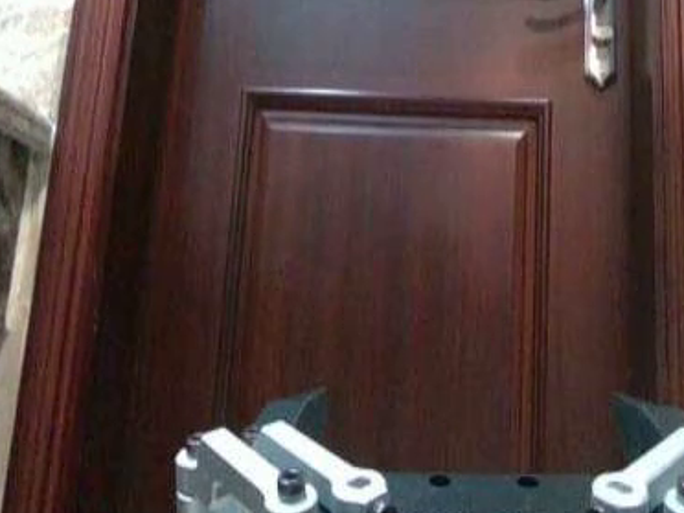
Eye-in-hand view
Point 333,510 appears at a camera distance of 137mm.
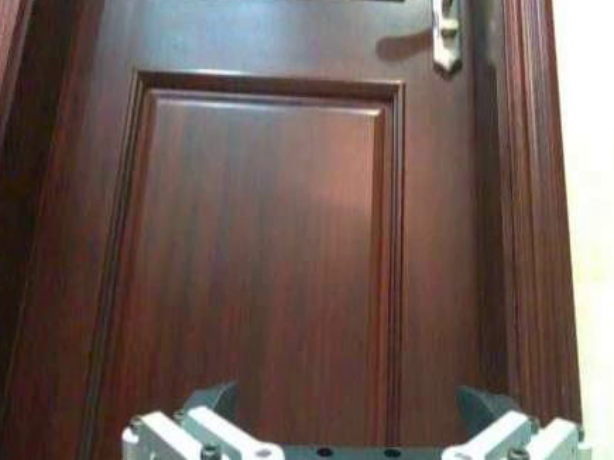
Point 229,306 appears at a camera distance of 684mm.
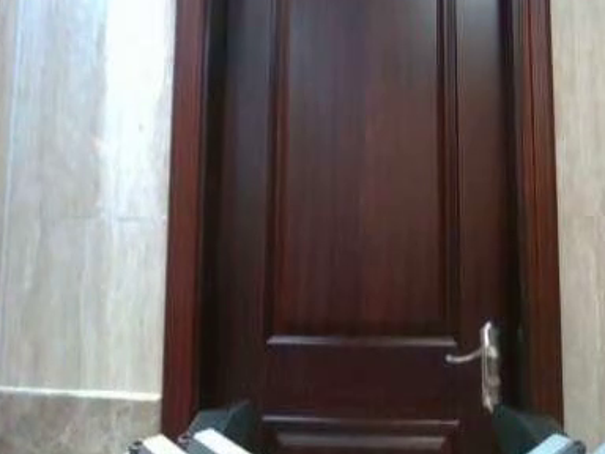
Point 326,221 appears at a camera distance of 1216mm.
